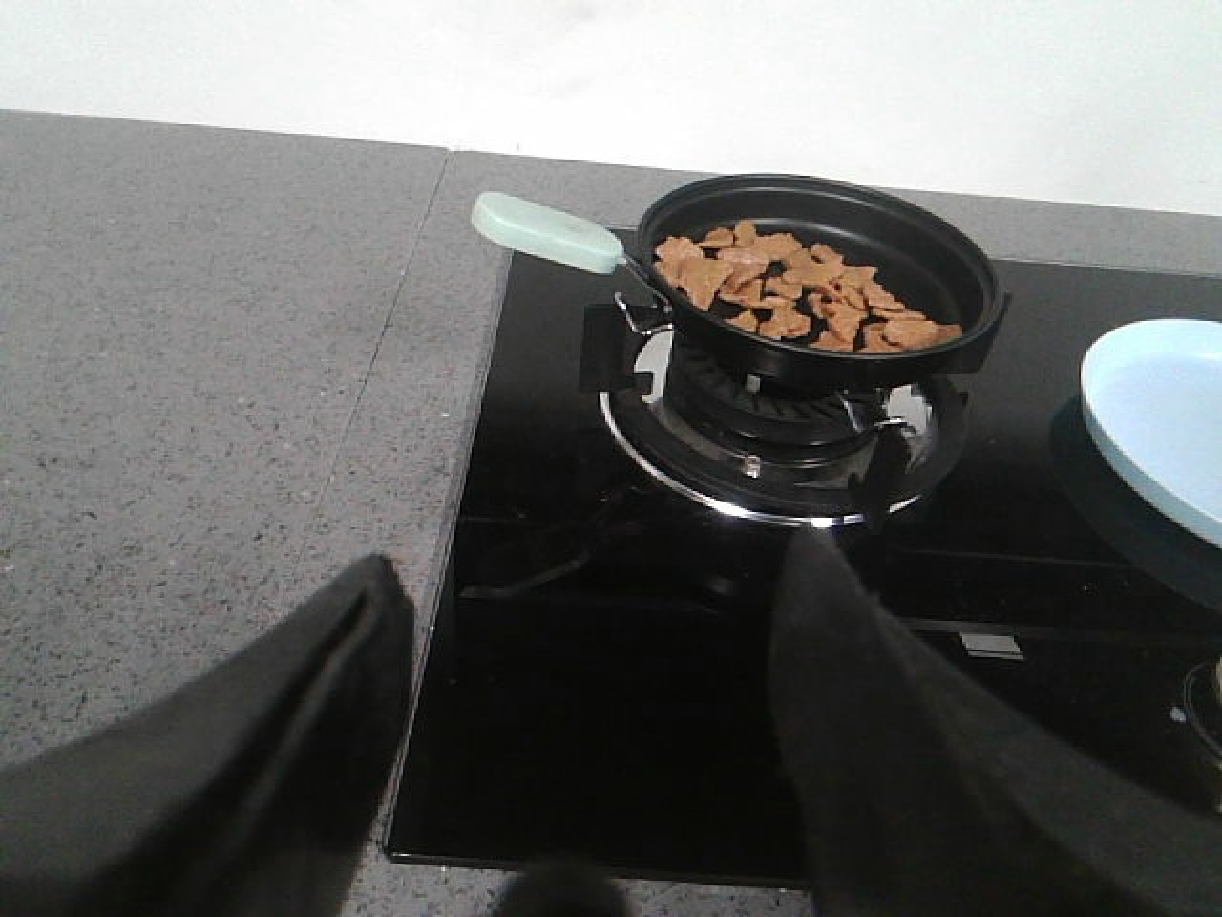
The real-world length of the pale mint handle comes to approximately 64 millimetres.
